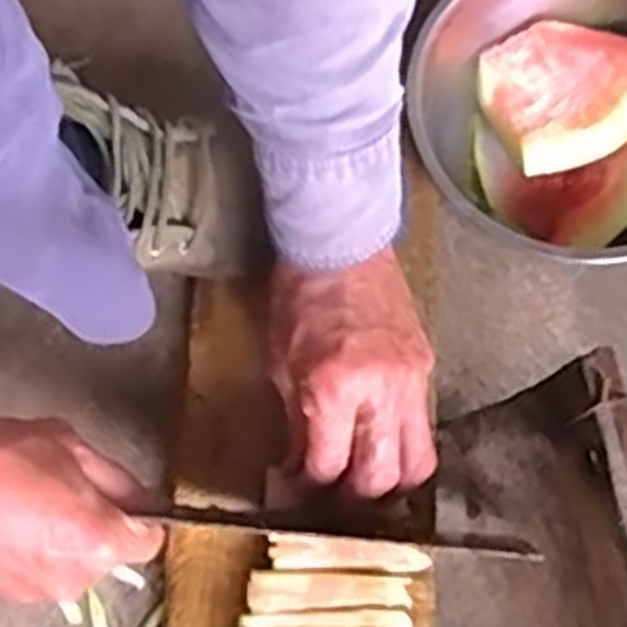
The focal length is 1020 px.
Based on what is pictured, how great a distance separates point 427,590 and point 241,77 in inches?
11.15

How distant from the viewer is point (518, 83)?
0.61 m

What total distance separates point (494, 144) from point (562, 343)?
0.13 m

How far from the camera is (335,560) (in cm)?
53.2

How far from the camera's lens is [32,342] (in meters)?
0.61

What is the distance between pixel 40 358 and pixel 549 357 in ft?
0.99

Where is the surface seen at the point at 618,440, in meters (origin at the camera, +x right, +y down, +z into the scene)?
(0.147, 0.061, 0.488)

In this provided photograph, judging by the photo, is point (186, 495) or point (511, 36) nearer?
point (186, 495)

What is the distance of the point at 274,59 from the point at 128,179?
0.445 ft

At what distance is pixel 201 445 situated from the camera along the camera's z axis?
0.58 m

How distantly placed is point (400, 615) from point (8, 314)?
0.29 m

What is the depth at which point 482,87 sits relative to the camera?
619mm

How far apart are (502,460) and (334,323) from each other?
145mm

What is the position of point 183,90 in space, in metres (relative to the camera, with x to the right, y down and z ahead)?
(-0.081, -0.140, 0.640)

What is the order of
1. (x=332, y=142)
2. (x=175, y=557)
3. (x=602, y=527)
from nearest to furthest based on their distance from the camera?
(x=332, y=142) → (x=602, y=527) → (x=175, y=557)

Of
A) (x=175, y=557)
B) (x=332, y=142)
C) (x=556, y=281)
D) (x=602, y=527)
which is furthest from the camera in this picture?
(x=556, y=281)

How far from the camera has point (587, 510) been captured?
0.51 m

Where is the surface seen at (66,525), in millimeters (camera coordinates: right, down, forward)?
(-108, 93, 448)

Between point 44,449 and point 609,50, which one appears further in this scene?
point 609,50

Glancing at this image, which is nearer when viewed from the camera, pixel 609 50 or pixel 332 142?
pixel 332 142

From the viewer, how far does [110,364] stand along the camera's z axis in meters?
0.61

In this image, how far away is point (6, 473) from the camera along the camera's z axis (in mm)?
437

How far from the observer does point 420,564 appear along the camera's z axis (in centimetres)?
52.5
